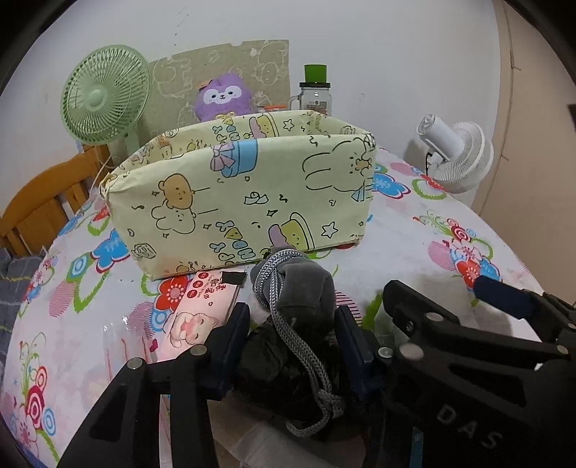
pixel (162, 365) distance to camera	0.066 m
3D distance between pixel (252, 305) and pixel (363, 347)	0.092 m
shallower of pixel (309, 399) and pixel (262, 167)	pixel (309, 399)
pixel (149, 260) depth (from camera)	0.147 m
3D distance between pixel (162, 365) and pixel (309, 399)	0.062 m
